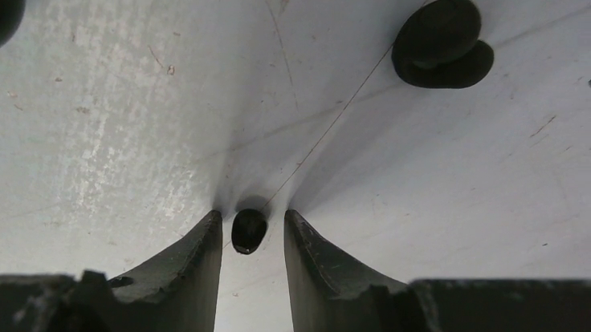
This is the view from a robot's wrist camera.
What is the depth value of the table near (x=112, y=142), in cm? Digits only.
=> 11.9
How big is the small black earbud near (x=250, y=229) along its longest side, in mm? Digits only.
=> 20
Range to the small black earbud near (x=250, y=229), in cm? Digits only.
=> 14.3
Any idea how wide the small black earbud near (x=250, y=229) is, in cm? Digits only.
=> 1.4
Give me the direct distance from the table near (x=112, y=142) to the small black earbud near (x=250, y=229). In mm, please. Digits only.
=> 63
